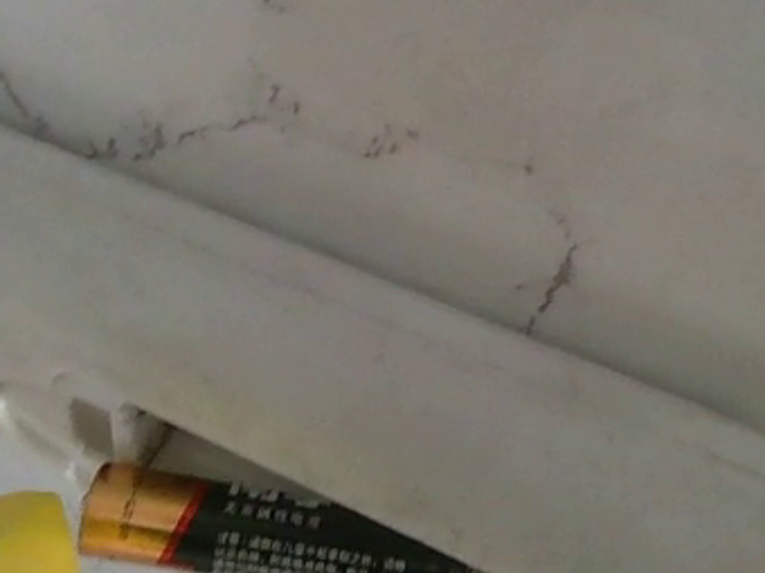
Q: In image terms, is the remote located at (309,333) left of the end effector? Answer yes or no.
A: Yes.
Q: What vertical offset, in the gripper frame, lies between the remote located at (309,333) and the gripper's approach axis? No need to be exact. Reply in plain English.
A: To bring the jaws onto the remote located at (309,333) vertically in the wrist view, the gripper should travel 0.02 m up.
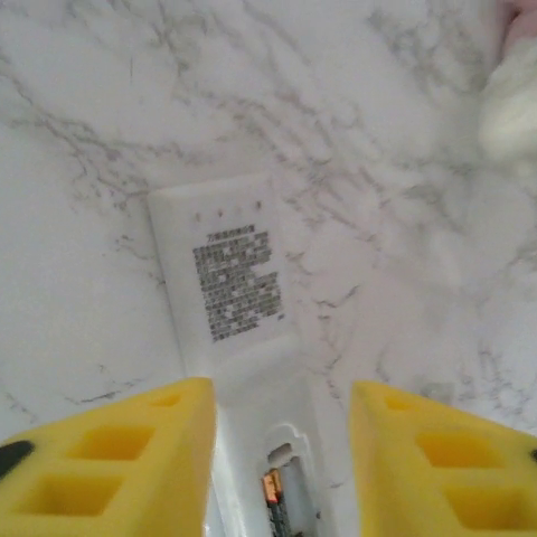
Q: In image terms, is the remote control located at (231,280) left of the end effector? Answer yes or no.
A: Yes.
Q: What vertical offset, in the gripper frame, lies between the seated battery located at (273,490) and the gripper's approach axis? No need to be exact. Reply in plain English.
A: To bring the jaws onto the seated battery located at (273,490) vertically in the wrist view, the gripper should travel 0.09 m down.
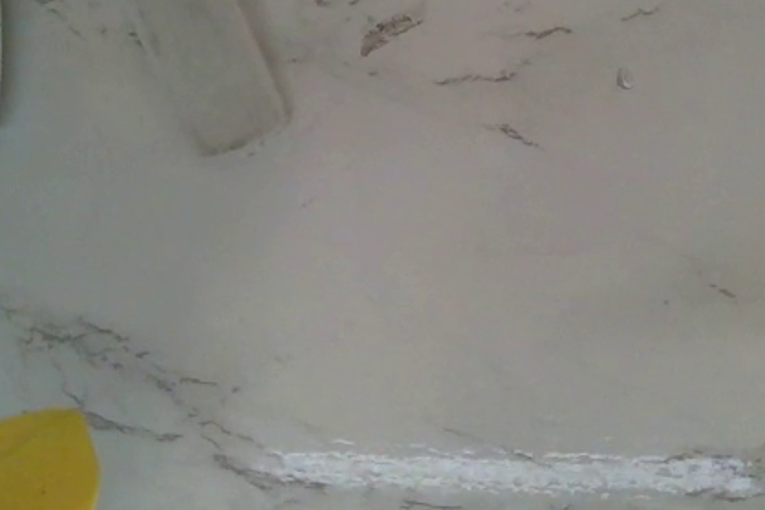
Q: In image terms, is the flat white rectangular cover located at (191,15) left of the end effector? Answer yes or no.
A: Yes.
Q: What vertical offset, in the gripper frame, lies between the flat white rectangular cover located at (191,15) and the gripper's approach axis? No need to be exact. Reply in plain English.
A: To bring the jaws onto the flat white rectangular cover located at (191,15) vertically in the wrist view, the gripper should travel 0.04 m up.
